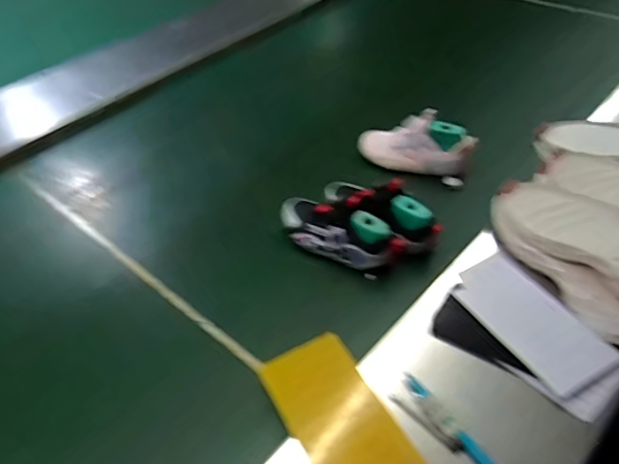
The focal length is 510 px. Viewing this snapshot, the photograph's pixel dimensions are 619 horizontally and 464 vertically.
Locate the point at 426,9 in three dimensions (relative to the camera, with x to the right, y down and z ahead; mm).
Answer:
(309, -584, 1388)

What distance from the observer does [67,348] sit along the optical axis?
2.337ft

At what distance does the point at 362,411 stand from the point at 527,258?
1.012 feet

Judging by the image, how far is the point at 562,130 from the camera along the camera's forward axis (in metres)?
0.859

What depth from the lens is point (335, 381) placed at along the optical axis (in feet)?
1.843

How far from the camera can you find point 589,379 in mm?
538

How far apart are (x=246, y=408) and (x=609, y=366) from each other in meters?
0.476

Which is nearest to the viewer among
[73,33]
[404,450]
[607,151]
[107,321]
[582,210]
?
[404,450]

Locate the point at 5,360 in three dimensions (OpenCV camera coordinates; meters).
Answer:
(-0.415, 0.176, 0.683)

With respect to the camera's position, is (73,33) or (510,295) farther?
(73,33)

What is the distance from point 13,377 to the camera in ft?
2.236

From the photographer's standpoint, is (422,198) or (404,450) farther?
(422,198)

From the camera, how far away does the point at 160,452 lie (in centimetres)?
71.3

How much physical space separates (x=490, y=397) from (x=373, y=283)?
220 millimetres

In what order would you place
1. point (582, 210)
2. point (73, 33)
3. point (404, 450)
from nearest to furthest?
point (404, 450)
point (582, 210)
point (73, 33)

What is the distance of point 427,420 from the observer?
529 millimetres

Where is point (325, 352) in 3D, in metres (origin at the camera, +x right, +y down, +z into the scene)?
(0.018, 0.138, 0.576)

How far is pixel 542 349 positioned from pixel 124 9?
6.451 feet

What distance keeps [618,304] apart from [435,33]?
1.042 metres

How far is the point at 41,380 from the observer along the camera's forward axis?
0.692 metres

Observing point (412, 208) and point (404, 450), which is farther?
point (412, 208)

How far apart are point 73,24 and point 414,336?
1.845 metres

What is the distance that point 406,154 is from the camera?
2.787 feet
